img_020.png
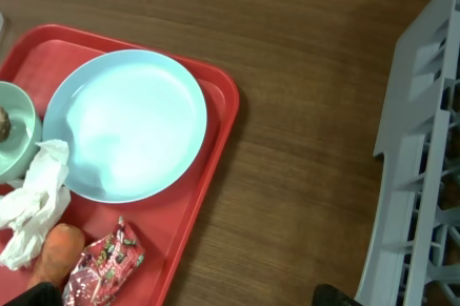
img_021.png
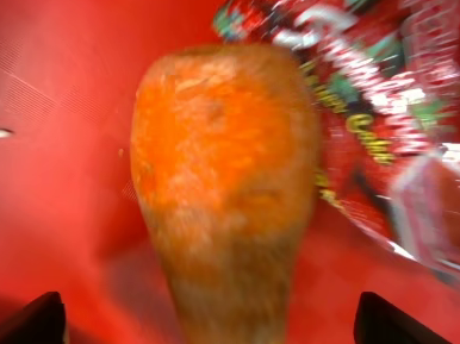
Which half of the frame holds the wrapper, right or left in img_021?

right

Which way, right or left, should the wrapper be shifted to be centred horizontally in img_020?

right

